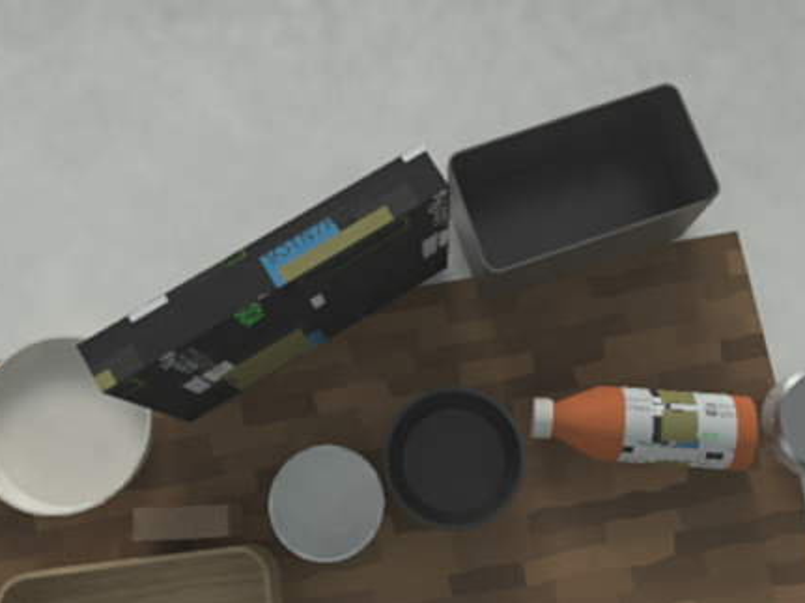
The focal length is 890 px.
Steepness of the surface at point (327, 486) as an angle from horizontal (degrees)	0 deg
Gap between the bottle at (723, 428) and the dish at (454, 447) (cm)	1.0 centimetres
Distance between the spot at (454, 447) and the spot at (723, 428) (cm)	20.3 centimetres
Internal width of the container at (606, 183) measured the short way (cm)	9.3 centimetres
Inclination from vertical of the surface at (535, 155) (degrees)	0 deg
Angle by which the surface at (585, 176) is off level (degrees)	0 deg
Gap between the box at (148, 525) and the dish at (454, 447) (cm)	11.6 centimetres
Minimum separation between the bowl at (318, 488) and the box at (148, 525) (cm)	2.7 centimetres
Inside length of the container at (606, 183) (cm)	17.9 centimetres
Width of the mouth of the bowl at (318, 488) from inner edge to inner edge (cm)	8.1 centimetres
